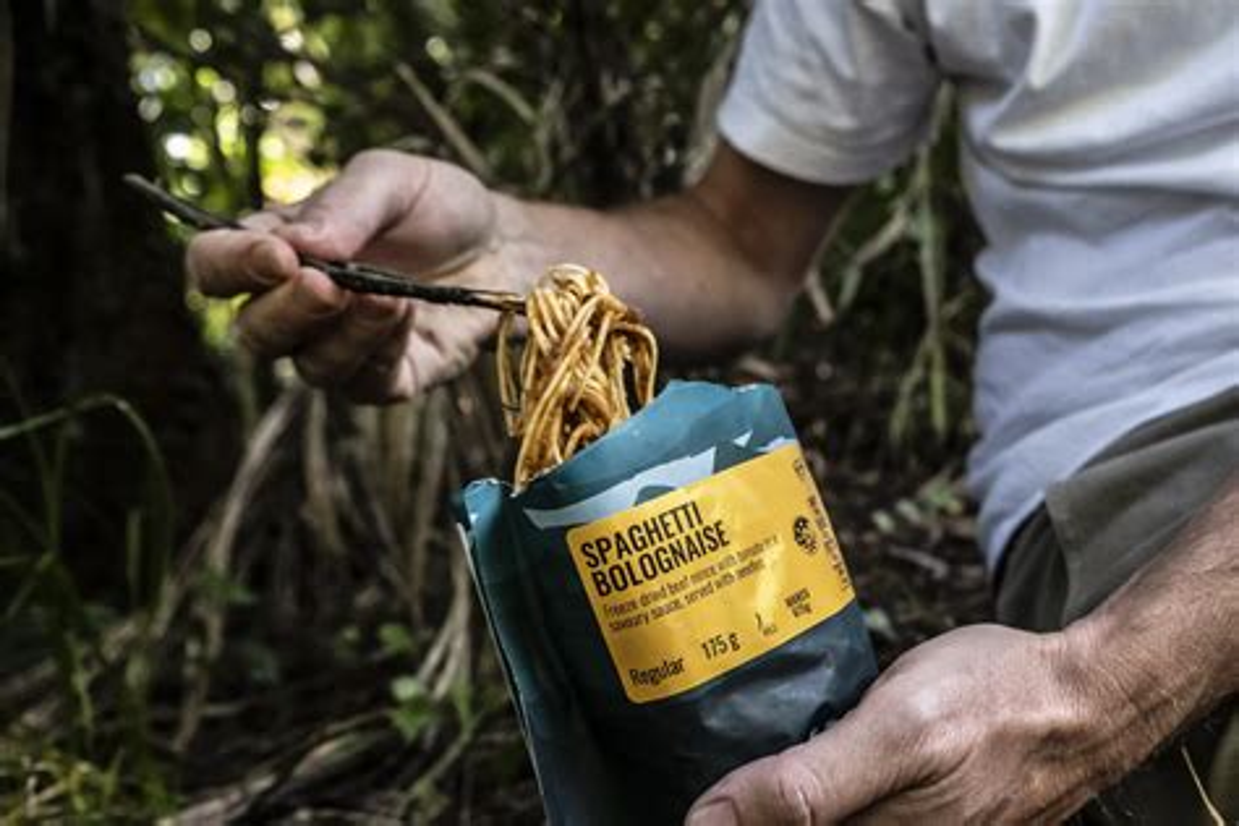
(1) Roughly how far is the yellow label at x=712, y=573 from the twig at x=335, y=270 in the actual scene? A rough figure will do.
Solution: 25 centimetres
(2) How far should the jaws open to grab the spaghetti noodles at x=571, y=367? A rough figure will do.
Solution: 6 centimetres
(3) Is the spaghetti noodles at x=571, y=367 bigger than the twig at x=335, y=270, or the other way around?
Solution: the twig
